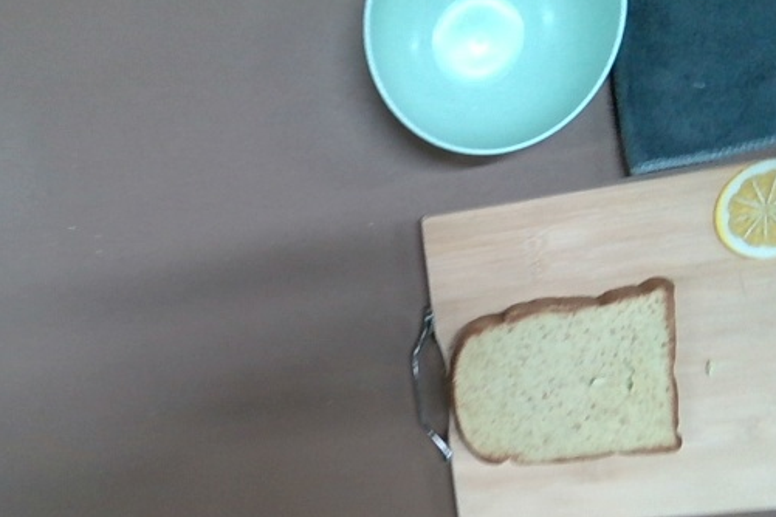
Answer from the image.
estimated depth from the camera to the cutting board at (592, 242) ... 38cm
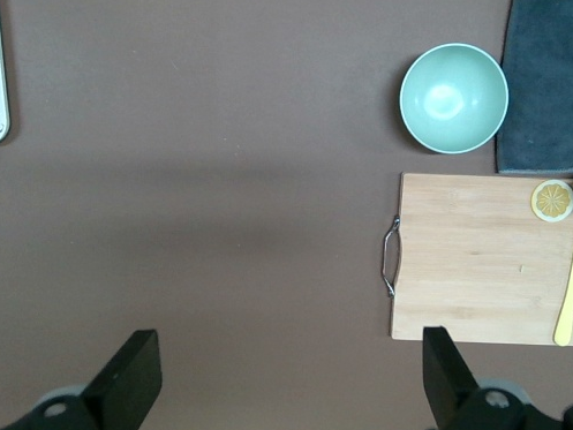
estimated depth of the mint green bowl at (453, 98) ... 58cm
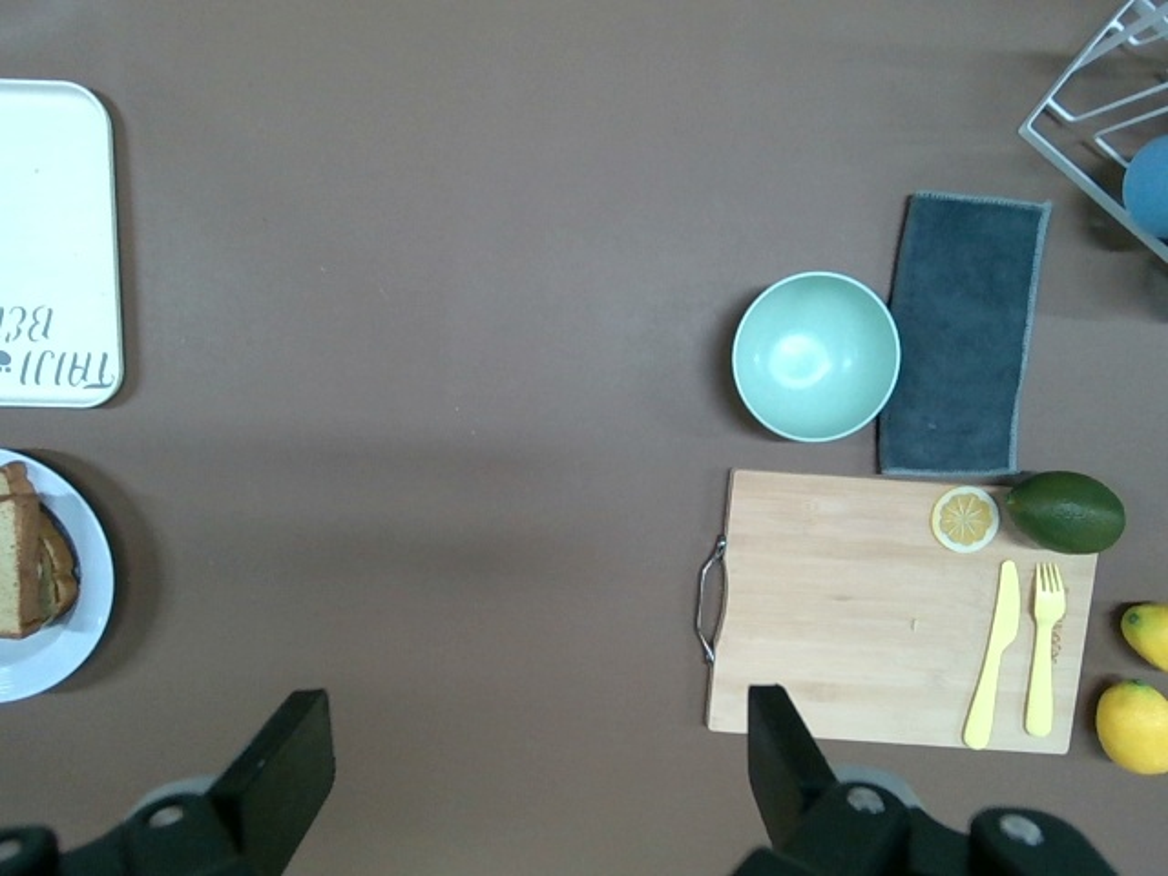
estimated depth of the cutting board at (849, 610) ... 62cm
